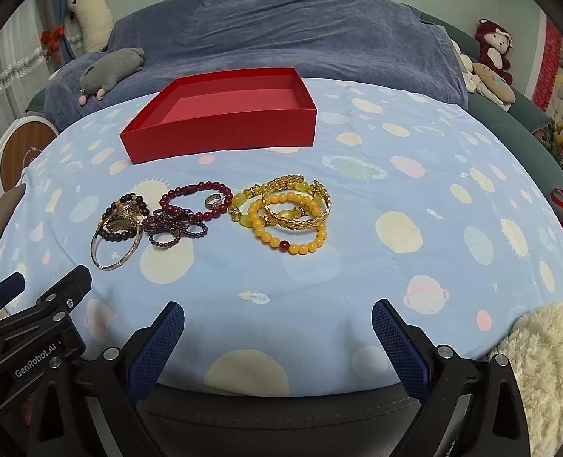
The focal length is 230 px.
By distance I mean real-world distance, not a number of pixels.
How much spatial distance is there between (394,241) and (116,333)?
238 millimetres

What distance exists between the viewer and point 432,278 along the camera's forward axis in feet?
0.531

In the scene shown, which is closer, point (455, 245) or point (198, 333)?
point (198, 333)

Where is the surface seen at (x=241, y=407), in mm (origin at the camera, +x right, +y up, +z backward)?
(-24, -107, -108)

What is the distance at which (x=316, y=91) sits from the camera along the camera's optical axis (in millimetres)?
417

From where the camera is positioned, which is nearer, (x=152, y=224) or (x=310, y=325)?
(x=310, y=325)

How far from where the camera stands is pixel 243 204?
21.2cm

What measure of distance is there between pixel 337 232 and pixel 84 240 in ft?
0.841

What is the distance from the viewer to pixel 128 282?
0.522ft

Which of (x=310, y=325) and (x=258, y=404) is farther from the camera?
(x=310, y=325)

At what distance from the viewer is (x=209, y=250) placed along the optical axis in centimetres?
18.0

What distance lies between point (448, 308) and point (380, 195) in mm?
127

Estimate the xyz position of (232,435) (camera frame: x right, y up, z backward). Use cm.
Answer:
(-2.8, -11.9, -9.3)

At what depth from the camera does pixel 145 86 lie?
77.6 centimetres

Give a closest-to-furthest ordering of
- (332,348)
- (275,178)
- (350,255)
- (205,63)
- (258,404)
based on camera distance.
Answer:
(258,404) < (332,348) < (350,255) < (275,178) < (205,63)

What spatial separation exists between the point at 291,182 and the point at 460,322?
0.195 metres

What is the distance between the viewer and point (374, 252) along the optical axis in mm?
179

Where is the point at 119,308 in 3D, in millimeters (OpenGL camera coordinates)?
(-127, -61, -144)

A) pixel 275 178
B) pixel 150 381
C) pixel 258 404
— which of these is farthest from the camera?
pixel 275 178

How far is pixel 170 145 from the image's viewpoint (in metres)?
0.250

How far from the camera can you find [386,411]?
0.101 metres

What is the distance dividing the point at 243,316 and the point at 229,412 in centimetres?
6.6

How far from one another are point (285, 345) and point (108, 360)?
0.346 ft
